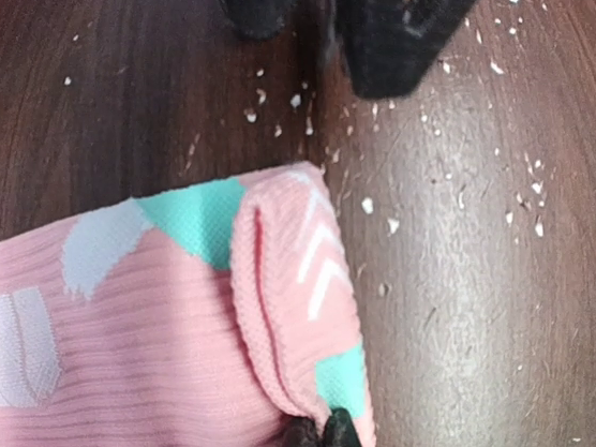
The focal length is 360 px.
What's the as-the-crow-flies distance from point (179,157) to point (561,397), in cm? Return JSON. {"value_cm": 15.5}
What's the as-the-crow-flies distance from point (594,127) to point (282,79), in cm? Return JSON. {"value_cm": 12.5}
What's the as-the-crow-flies distance from point (395,287) to point (360,190), in cm? Return JSON. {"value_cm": 3.1}
What depth would a depth sensor at the camera report for point (282,79), in cm? Return JSON. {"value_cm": 11.2}
what depth is point (561,397) at
I need it in cm. Return JSON. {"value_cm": 9.4}
Let me know the depth of point (395,287). I need it in cm. Return JSON. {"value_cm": 10.2}
i need the depth for point (360,190)
I need it in cm. Return JSON. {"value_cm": 10.6}
distance camera point (594,127)
I need it in cm. Return JSON. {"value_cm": 10.9}
